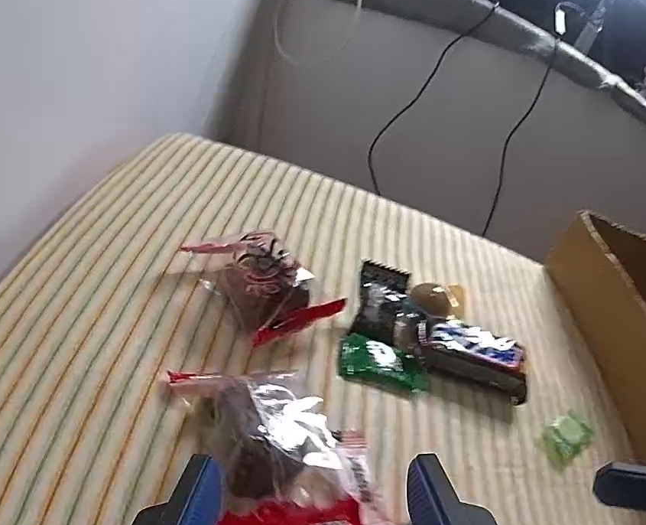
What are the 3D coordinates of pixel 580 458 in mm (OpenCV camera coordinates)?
(150, 106, 225)

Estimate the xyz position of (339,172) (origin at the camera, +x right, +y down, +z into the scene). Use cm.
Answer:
(2.5, -13.2, 68.3)

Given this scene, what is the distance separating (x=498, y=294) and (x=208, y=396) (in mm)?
225

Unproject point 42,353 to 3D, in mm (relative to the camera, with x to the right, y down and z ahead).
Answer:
(-119, 34, 171)

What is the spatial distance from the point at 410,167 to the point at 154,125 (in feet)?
1.273

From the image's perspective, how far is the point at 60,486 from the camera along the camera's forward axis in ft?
0.432

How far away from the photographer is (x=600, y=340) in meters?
0.303

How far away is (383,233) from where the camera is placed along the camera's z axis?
1.086 feet

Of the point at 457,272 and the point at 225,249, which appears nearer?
the point at 225,249

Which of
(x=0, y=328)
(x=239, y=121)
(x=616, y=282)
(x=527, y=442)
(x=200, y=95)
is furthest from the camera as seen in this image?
(x=239, y=121)

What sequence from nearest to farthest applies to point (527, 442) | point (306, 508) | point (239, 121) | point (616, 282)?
1. point (306, 508)
2. point (527, 442)
3. point (616, 282)
4. point (239, 121)

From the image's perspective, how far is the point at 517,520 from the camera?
17.9 centimetres

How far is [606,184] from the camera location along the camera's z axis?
638mm

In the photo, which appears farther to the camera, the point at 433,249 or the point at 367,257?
the point at 433,249

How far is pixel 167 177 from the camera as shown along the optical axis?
302 millimetres

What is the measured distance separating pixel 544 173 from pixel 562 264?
0.343m

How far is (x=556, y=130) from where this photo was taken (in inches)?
23.98

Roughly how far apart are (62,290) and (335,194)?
0.688 feet

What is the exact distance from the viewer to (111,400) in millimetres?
167

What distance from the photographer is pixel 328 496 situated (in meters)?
0.145

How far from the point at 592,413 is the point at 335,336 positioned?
0.180 meters

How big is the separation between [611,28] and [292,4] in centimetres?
109.7

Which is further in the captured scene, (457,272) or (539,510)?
(457,272)
